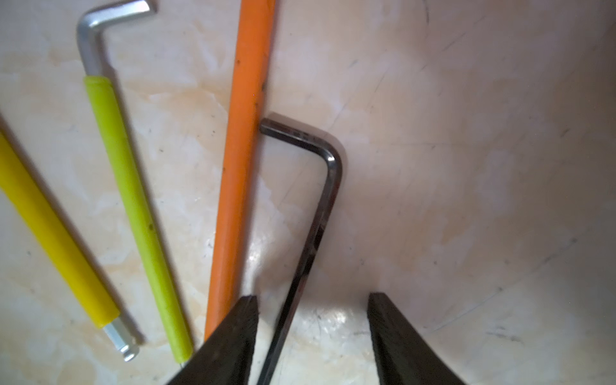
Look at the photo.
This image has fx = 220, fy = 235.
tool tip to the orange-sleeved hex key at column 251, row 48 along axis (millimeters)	28
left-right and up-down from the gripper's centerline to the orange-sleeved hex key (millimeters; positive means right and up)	(-21, 96)
